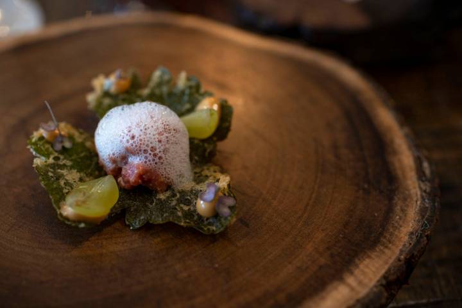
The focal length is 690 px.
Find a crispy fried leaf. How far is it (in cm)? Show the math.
Location: (131, 201)
Opposite edges: (35, 158), (233, 218)
Size in pixels = √((233 - 35)² + (218 - 158)²) = 207 px
Actual size ≈ 8.0 cm
Depth = focal length × actual size / size in pixels = 690 × 8.0 / 207 = 26.7 cm
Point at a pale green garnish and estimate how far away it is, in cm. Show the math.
Location: (91, 200)
Opposite edges: (63, 215), (117, 186)
Size in pixels = √((117 - 63)² + (215 - 186)²) = 61 px
Actual size ≈ 2.3 cm
Depth = focal length × actual size / size in pixels = 690 × 2.3 / 61 = 26.0 cm
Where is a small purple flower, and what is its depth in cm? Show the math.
Location: (59, 136)
Opposite edges: (45, 101), (67, 148)
Size in pixels = √((67 - 45)² + (148 - 101)²) = 52 px
Actual size ≈ 2.1 cm
Depth = focal length × actual size / size in pixels = 690 × 2.1 / 52 = 27.9 cm
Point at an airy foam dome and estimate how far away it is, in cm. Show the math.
Location: (144, 146)
Opposite edges: (100, 122), (191, 172)
Size in pixels = √((191 - 100)² + (172 - 122)²) = 104 px
Actual size ≈ 4.1 cm
Depth = focal length × actual size / size in pixels = 690 × 4.1 / 104 = 27.2 cm
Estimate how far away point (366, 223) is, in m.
0.270
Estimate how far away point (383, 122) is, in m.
0.319
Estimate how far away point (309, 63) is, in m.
0.363
